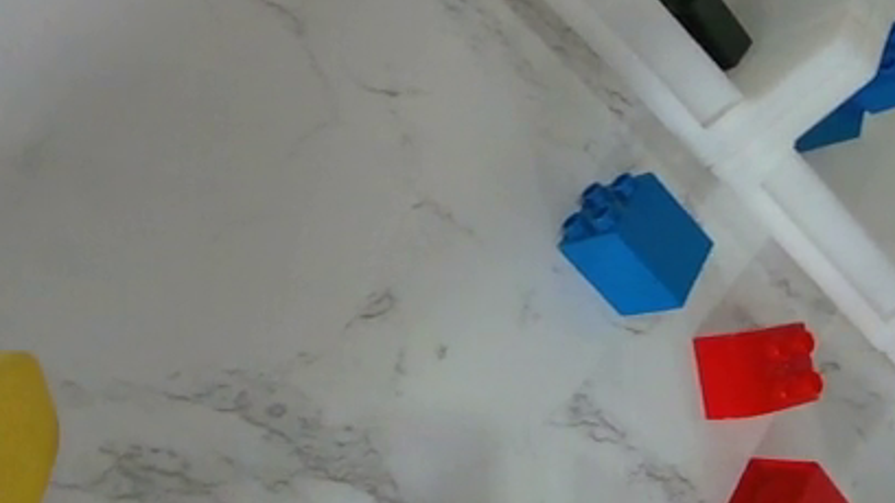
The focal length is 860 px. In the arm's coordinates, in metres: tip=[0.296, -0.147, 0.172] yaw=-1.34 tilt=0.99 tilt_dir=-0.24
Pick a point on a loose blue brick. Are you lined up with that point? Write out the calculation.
Loose blue brick: pixel (635, 241)
Where the gripper would land if lowered straight down: (127, 409)
Gap right in the picture ~ 0.151 m
Gap up in the picture ~ 0.059 m
Picture right, in the arm's axes = (cos(yaw), sin(yaw)) = (cos(-1.34), sin(-1.34)) = (0.229, -0.973)
Picture up, in the arm's axes = (-sin(yaw), cos(yaw)) = (0.973, 0.229)
Move = gap right * picture right + gap up * picture up = 0.151 * (0.229, -0.973) + 0.059 * (0.973, 0.229) = (0.092, -0.133) m
New position = tip + move = (0.296, -0.147) + (0.092, -0.133) = (0.388, -0.280) m
Distance to move = sqrt(0.092**2 + (-0.133)**2) = 0.162 m
Lined up (within 0.02 m)? 0.162 >= 0.02, so no
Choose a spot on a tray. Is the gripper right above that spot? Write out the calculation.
Tray: pixel (576, 12)
Where the gripper would land if lowered straight down: (127, 409)
Gap right in the picture ~ 0.127 m
Gap up in the picture ~ 0.139 m
Picture right, in the arm's axes = (cos(yaw), sin(yaw)) = (cos(-1.34), sin(-1.34)) = (0.229, -0.973)
Picture up, in the arm's axes = (-sin(yaw), cos(yaw)) = (0.973, 0.229)
Move = gap right * picture right + gap up * picture up = 0.127 * (0.229, -0.973) + 0.139 * (0.973, 0.229) = (0.164, -0.092) m
New position = tip + move = (0.296, -0.147) + (0.164, -0.092) = (0.460, -0.239) m
Distance to move = sqrt(0.164**2 + (-0.092)**2) = 0.188 m
Lined up (within 0.02 m)? 0.188 >= 0.02, so no
